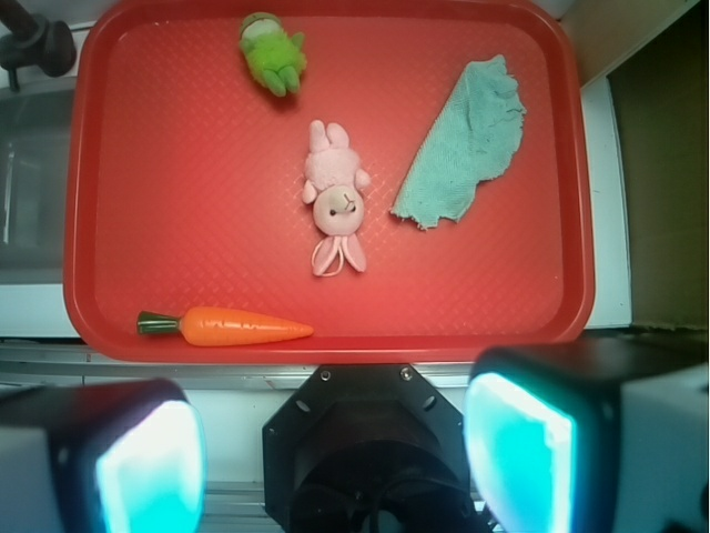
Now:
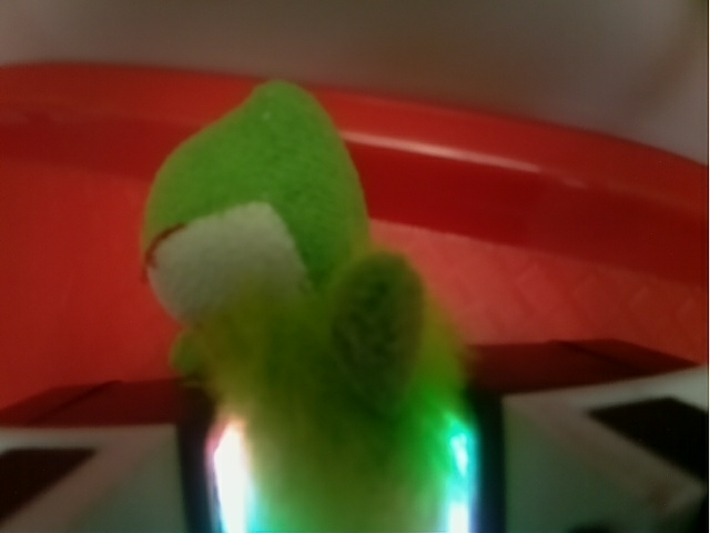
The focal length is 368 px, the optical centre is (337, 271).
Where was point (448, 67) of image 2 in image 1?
out of view
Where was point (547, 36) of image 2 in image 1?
out of view
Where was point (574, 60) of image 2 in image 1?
out of view
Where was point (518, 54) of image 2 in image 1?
out of view
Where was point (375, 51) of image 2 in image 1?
out of view
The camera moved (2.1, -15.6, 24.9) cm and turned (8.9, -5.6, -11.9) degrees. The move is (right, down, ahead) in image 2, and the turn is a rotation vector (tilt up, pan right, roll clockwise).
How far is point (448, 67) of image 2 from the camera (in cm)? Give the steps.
In image 1: out of view, so can't triangulate
Depth by eye ≈ 8.1 cm
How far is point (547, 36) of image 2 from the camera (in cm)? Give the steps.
In image 1: out of view, so can't triangulate
Depth by eye ≈ 8.2 cm
